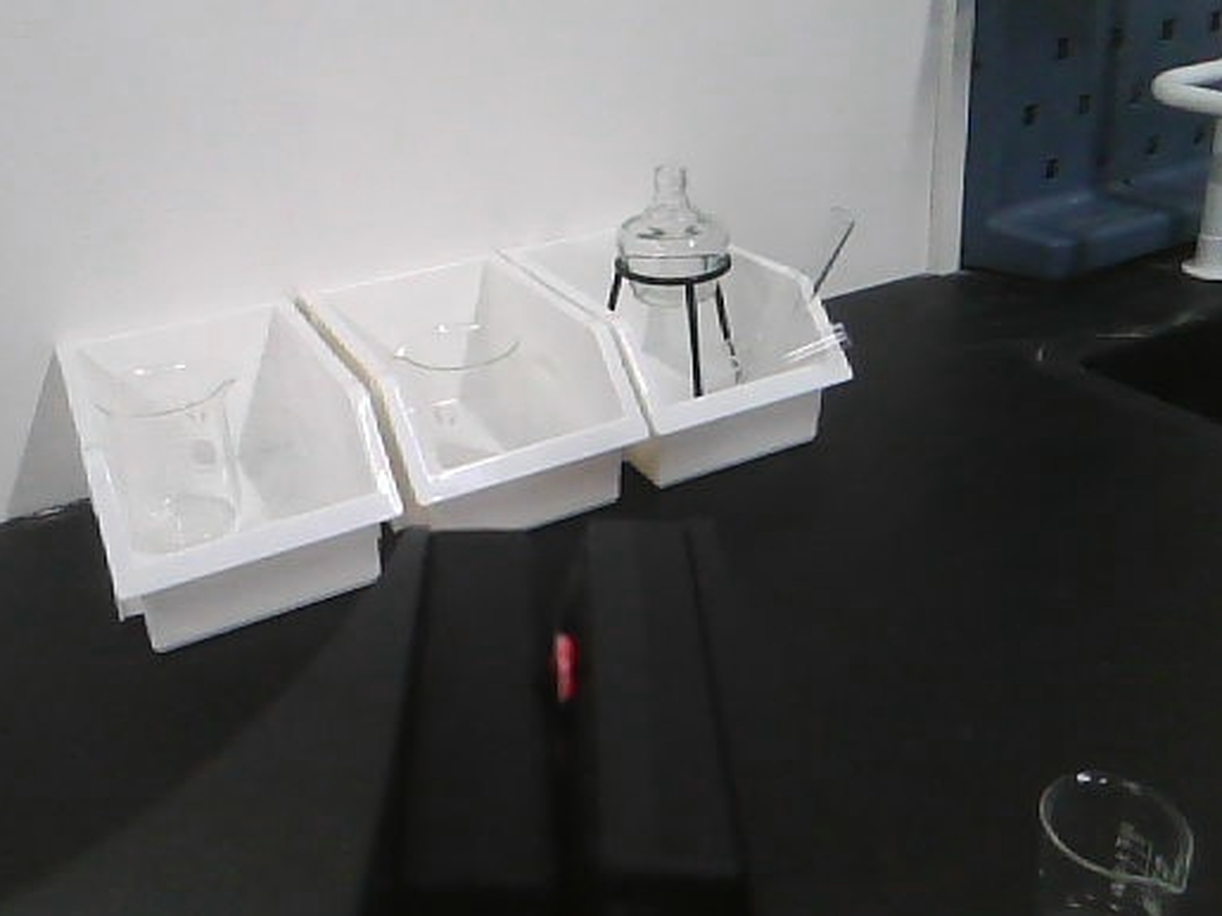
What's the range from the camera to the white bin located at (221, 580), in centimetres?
around 62.7 centimetres

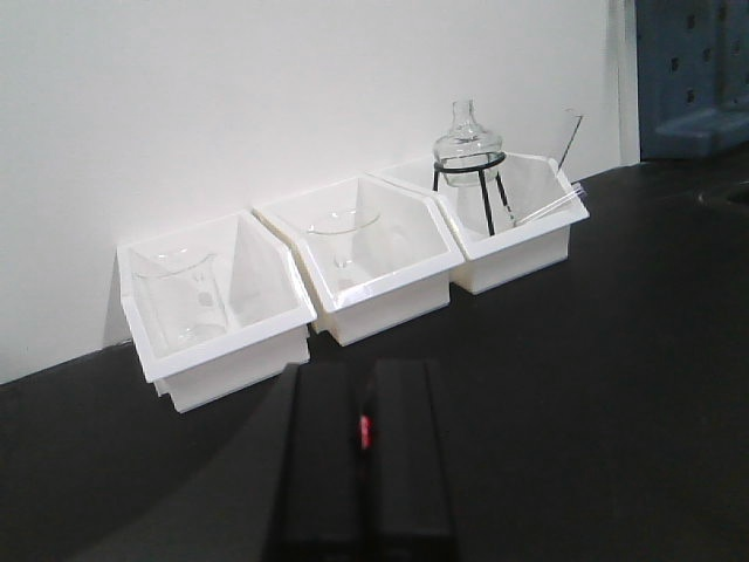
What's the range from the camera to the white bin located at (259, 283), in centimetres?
around 62.1 centimetres

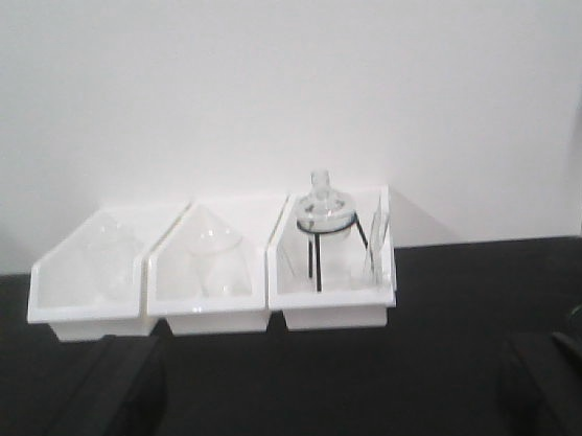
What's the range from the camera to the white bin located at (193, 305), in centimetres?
around 64.7 centimetres

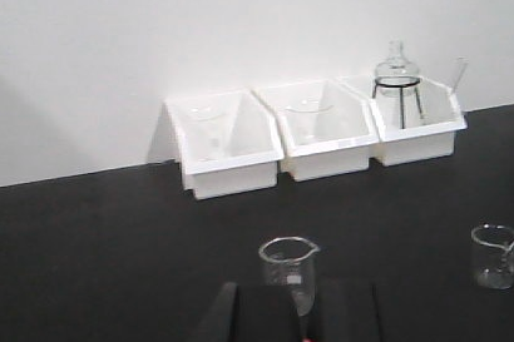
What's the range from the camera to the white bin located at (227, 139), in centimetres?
around 110.7 centimetres

